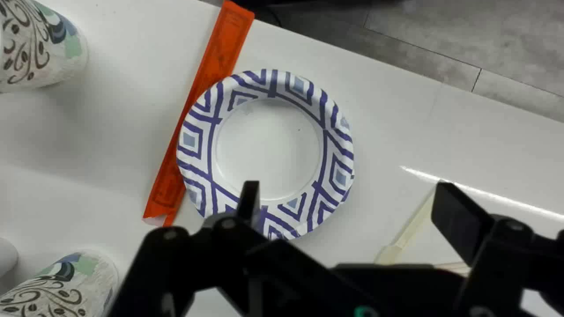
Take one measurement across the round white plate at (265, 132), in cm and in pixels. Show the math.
Real span ≈ 15.8 cm
Edges: (183, 123), (353, 180)
Span in the image = √((353 - 183)² + (180 - 123)²) = 179 px
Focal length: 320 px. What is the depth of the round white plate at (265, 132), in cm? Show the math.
Depth = focal length · real span / span in the image = 320 · 15.8 / 179 = 28.2 cm
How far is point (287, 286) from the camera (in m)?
0.08
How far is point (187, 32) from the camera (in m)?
0.28
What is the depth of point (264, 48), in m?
0.29
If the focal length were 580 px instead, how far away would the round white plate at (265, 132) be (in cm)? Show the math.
Depth = focal length · real span / span in the image = 580 · 15.8 / 179 = 51.2 cm
